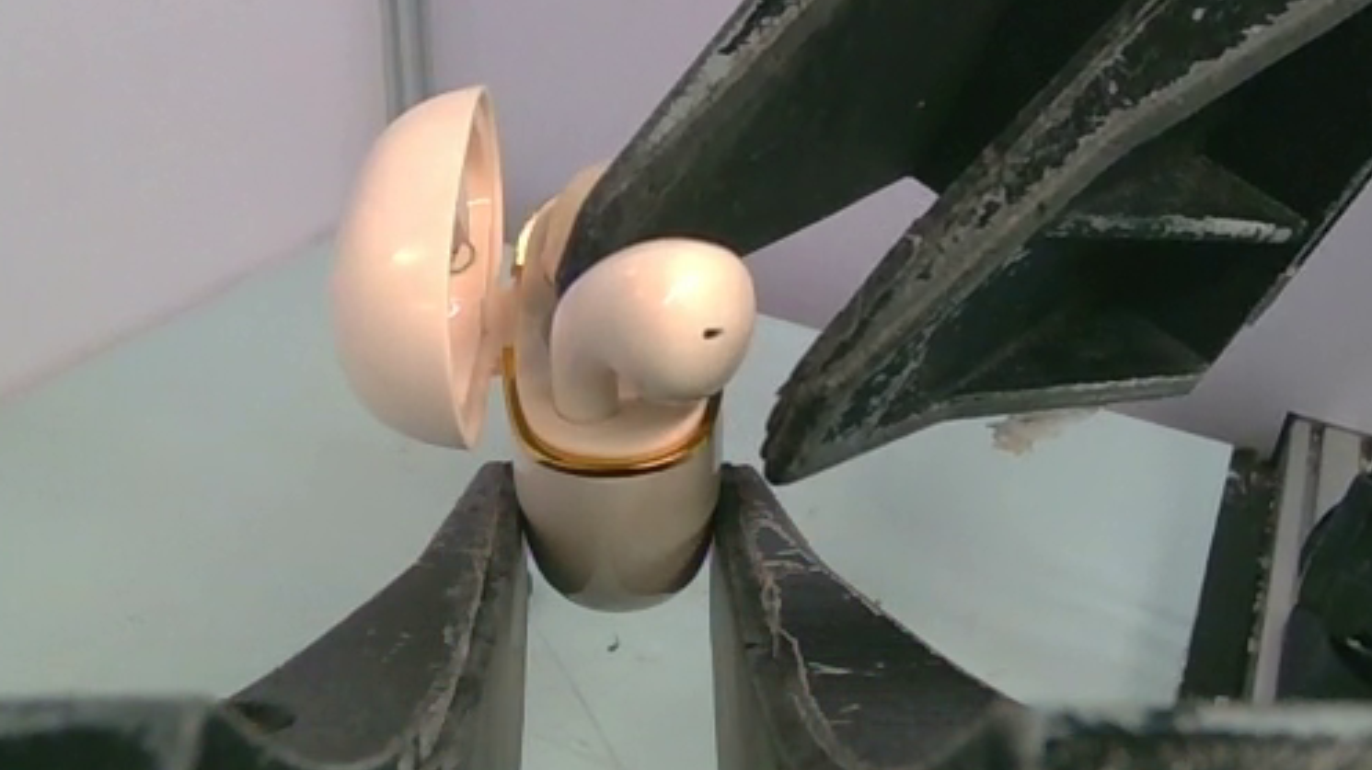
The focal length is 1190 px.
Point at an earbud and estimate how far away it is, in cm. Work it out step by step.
Position in the image: (655, 316)
Opposite edges: (550, 347), (755, 303)
Span in the image = √((755 − 550)² + (347 − 303)²) = 210 px
True span ≈ 1.9 cm
Depth = focal length × true span / span in the image = 1190 × 1.9 / 210 = 10.8 cm
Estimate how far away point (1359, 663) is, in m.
0.48
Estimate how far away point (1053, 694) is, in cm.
57.2
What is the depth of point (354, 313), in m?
0.11
